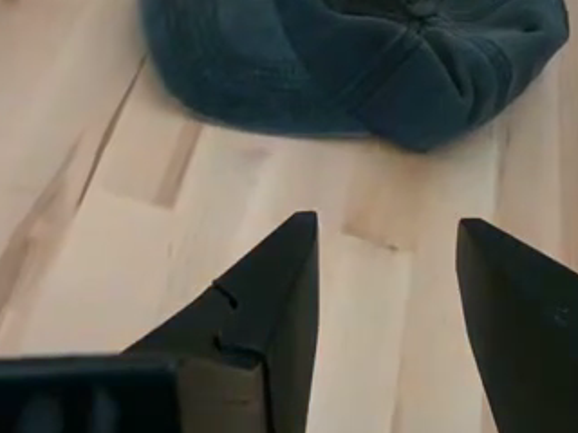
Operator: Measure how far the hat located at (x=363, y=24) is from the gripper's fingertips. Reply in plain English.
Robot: The distance separating the hat located at (x=363, y=24) from the fingertips is 24 cm.
